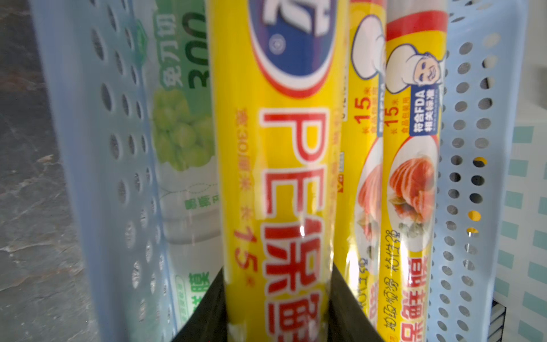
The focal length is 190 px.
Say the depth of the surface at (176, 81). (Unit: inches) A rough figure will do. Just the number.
3

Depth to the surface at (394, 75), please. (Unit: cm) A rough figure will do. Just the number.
11

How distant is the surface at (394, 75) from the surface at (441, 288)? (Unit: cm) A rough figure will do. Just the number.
21

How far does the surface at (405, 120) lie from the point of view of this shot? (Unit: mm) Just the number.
115

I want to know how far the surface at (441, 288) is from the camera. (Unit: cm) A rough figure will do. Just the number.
20

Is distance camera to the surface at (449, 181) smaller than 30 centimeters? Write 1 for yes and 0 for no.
1

